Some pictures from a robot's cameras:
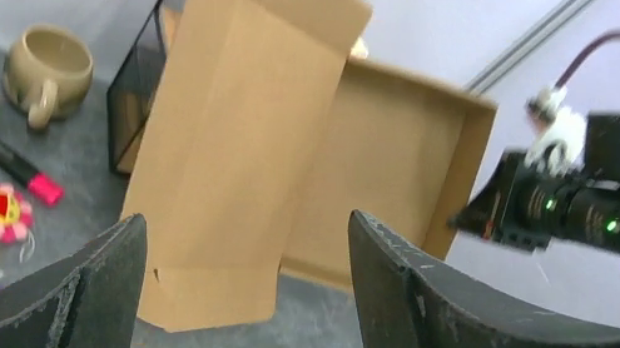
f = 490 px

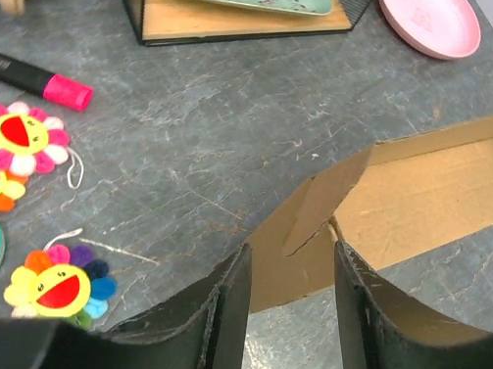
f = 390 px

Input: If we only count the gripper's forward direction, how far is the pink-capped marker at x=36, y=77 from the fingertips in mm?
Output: Around 222 millimetres.
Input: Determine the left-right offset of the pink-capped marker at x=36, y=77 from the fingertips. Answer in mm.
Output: 231 millimetres to the left.
